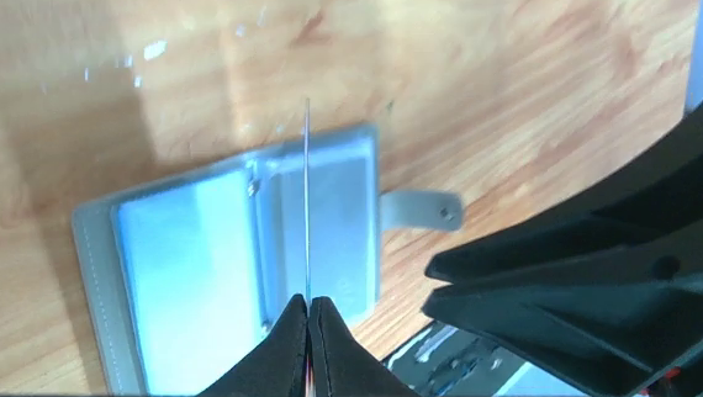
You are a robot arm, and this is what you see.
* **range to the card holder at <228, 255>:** 22 centimeters
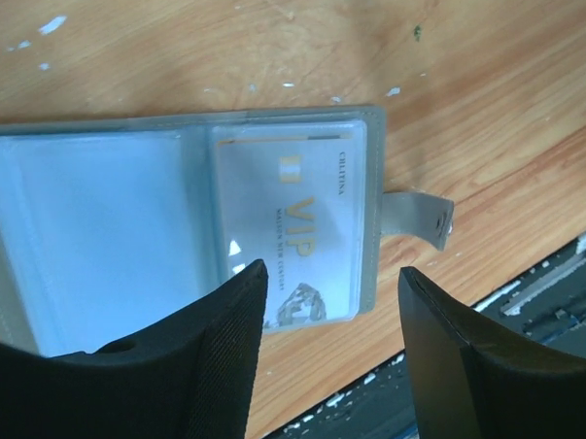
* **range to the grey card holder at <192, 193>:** 16 centimeters
